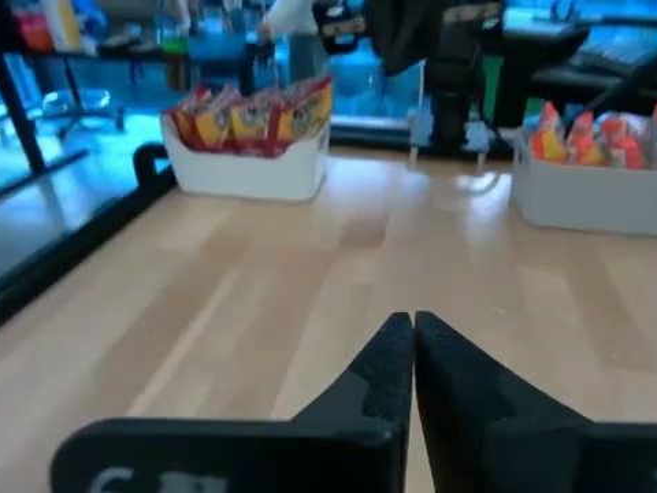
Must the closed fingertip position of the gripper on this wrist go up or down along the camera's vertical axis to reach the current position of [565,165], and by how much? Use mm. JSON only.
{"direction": "up", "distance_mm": 110}

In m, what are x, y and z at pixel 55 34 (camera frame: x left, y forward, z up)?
(1.165, 2.007, 0.908)

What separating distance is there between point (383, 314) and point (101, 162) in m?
2.984

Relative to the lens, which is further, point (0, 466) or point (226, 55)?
point (226, 55)

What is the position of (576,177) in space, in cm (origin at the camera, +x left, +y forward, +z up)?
(-27.7, 47.0, 7.7)

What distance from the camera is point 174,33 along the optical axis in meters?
2.020

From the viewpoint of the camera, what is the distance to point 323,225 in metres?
0.521

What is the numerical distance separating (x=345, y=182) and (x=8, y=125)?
3.585 m

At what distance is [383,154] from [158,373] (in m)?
0.507

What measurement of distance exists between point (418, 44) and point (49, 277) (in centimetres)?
40.4

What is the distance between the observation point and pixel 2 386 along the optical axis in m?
0.326

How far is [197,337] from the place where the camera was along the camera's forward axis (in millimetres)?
365

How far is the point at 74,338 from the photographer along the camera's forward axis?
367 millimetres

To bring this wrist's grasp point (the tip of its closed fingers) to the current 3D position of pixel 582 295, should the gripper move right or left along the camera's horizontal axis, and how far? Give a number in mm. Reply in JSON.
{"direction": "right", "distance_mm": 223}

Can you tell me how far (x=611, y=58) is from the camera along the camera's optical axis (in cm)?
99.3

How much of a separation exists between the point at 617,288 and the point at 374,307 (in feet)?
0.800

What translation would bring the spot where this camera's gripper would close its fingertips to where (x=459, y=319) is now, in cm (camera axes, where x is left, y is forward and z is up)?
(-9.4, 27.0, -4.4)

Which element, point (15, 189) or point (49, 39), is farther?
point (15, 189)

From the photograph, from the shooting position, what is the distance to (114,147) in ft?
10.258

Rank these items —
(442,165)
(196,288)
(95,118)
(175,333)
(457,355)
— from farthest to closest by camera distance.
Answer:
(95,118) > (442,165) > (196,288) > (175,333) > (457,355)

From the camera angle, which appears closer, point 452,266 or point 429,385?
point 429,385

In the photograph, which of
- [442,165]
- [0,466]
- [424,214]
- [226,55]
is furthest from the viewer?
[226,55]

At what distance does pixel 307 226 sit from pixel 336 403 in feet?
1.503

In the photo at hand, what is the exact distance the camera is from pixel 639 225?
48.8cm

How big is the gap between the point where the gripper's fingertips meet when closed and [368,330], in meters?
0.266

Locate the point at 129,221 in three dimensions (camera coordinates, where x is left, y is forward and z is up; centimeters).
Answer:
(22.6, 52.8, 2.9)

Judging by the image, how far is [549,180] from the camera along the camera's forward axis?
1.567ft
